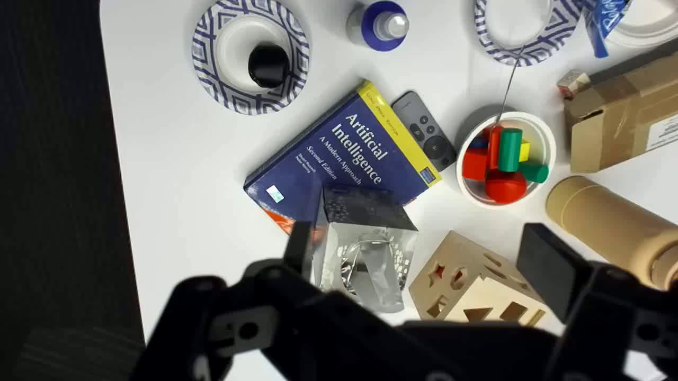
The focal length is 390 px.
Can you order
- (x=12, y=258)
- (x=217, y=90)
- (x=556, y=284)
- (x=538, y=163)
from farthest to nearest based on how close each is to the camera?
(x=12, y=258), (x=538, y=163), (x=217, y=90), (x=556, y=284)

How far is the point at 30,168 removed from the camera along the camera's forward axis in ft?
4.25

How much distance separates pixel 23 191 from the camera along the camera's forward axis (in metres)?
1.32

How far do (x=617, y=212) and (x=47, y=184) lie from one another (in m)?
1.59

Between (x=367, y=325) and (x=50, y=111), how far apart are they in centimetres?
149.7

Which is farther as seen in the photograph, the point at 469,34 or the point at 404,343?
the point at 469,34

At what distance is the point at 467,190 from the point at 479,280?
0.451ft

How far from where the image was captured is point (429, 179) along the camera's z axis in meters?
0.60

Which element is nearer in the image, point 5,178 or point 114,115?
point 114,115

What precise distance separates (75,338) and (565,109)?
190.2cm

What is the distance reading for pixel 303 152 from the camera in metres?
0.56

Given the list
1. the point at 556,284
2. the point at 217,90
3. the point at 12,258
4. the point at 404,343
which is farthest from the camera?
the point at 12,258

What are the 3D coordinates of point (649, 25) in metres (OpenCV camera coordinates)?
(0.451, -0.244, 0.571)

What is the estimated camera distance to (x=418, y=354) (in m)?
0.07

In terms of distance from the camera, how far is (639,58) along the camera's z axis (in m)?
0.59

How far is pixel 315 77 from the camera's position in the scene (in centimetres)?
54.9

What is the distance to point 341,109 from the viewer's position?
0.54 m

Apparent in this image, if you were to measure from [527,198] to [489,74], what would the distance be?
20.9 centimetres

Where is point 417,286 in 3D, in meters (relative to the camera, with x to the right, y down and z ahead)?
(0.139, 0.172, 0.712)

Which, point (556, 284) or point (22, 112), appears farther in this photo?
point (22, 112)

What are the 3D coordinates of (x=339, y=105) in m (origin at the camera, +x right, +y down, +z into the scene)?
(-0.003, -0.124, 0.555)

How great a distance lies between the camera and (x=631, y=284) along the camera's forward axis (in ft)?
0.36

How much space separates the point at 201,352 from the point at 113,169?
1455mm
